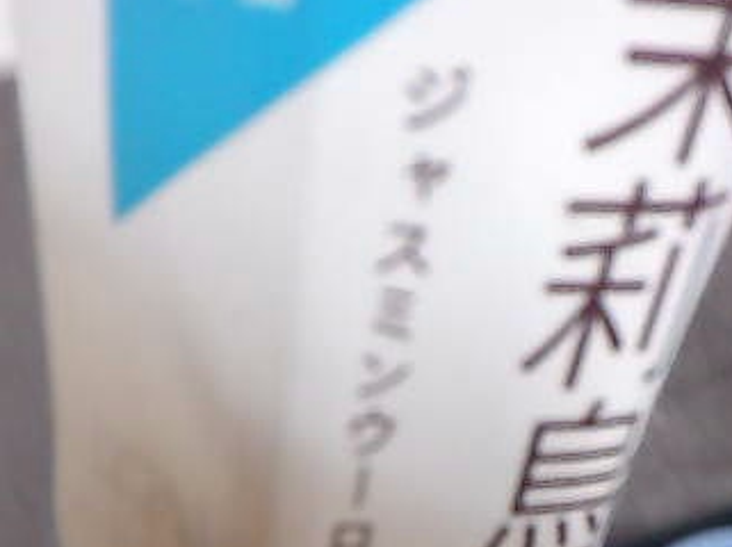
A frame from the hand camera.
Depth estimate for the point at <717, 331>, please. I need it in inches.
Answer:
19 inches
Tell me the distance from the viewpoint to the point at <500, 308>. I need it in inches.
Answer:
3 inches
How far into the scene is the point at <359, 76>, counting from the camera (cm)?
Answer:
6 centimeters
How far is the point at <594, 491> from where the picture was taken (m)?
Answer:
0.08 meters
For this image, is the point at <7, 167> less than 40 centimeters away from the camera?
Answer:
No
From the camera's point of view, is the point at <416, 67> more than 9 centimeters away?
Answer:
No
